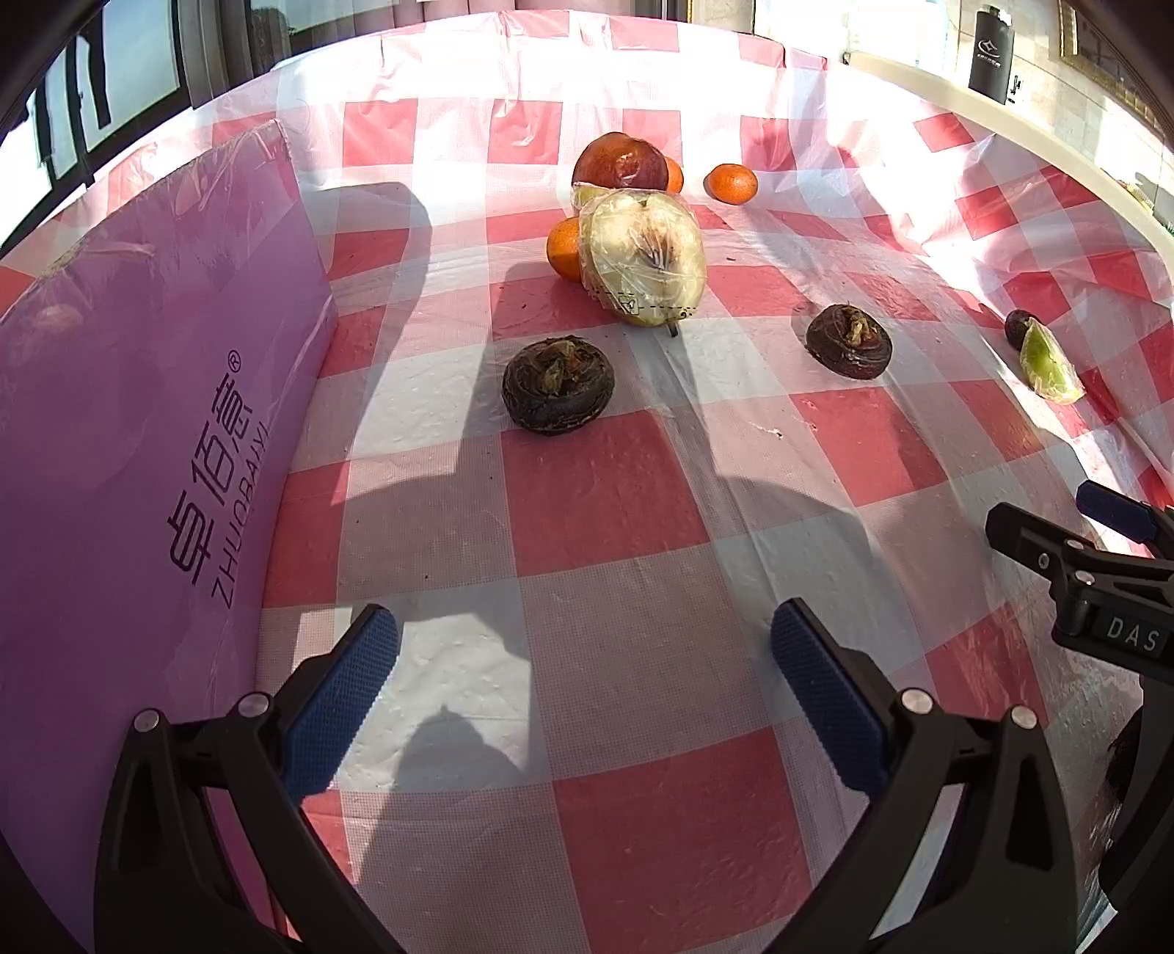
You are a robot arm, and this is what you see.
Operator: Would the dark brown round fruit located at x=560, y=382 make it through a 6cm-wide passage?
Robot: Yes.
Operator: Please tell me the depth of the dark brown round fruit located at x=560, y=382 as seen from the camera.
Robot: 14.1cm.
